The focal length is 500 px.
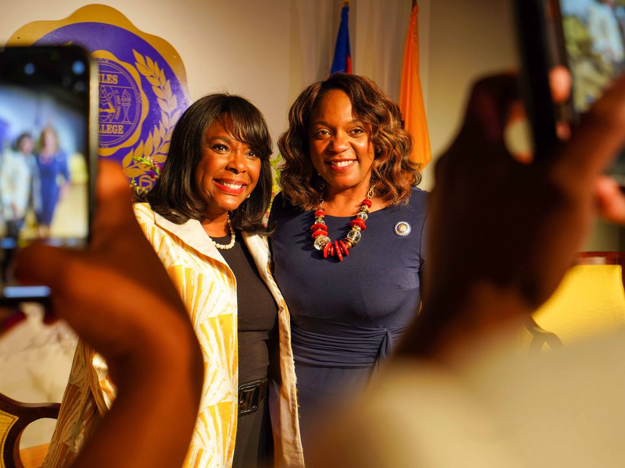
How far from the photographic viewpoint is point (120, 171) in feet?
0.79

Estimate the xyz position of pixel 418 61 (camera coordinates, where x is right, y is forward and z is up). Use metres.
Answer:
(0.57, 2.67, 0.92)

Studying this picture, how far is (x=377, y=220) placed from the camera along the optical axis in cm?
118

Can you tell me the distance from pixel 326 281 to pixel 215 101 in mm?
513

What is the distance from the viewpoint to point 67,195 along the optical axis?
0.23 metres

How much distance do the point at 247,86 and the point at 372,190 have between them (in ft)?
5.13

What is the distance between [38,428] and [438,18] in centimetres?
272

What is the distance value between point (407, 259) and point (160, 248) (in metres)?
0.54

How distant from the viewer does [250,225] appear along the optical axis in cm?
121

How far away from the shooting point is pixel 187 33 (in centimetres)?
236

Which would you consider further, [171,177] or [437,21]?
[437,21]

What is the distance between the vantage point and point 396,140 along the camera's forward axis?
126 centimetres

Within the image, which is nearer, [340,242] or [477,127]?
[477,127]

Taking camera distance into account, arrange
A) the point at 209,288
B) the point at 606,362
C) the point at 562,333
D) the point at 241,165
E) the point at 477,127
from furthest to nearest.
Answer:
the point at 562,333
the point at 241,165
the point at 209,288
the point at 606,362
the point at 477,127

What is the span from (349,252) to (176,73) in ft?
5.30

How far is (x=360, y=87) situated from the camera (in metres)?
1.24

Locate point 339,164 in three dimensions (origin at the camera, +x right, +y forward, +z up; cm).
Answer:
(6, 119, 17)

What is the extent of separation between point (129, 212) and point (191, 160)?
0.99m

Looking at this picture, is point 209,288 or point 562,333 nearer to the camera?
point 209,288

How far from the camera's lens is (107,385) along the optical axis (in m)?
0.82

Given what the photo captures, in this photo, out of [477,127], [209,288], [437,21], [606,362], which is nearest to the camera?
[477,127]

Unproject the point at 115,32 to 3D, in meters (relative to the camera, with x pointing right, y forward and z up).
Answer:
(-0.85, 2.13, 0.87)

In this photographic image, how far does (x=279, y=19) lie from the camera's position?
270 cm
